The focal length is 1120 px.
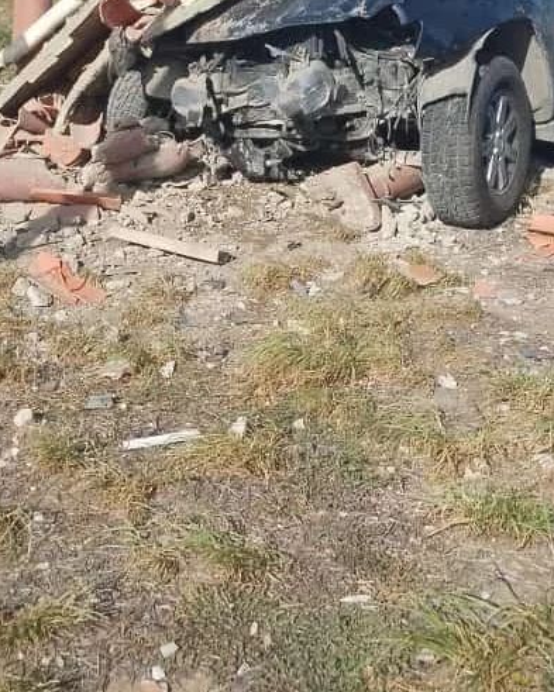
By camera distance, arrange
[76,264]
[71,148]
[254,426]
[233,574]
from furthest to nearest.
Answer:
[71,148]
[76,264]
[254,426]
[233,574]

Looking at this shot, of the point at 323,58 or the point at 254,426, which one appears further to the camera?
the point at 323,58

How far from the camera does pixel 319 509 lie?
342 centimetres

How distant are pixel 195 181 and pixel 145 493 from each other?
3.15 metres

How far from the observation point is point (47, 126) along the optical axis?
6677 mm

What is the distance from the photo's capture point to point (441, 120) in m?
5.41

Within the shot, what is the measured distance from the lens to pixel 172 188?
6270 mm

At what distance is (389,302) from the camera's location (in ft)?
15.9

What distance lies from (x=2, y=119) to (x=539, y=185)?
3.28 meters

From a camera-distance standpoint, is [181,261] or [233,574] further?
[181,261]

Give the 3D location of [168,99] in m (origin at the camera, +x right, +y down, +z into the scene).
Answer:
(-0.61, -1.38, 6.18)

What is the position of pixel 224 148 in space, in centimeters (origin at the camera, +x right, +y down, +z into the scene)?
(-29, -109, 614)

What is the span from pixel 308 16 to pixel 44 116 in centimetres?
214

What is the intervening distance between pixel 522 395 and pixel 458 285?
1.19 m

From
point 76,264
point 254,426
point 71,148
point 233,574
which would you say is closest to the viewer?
point 233,574

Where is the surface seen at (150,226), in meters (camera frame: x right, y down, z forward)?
(-0.67, -0.63, 5.84)

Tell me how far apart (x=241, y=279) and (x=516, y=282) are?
1.27 m

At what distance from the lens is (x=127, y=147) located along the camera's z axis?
19.9 ft

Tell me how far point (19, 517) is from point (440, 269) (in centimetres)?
258

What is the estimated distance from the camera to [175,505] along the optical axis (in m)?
3.44

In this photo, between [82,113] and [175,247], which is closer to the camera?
[175,247]

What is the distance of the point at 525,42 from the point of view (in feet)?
19.4

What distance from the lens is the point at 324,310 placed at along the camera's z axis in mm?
4722
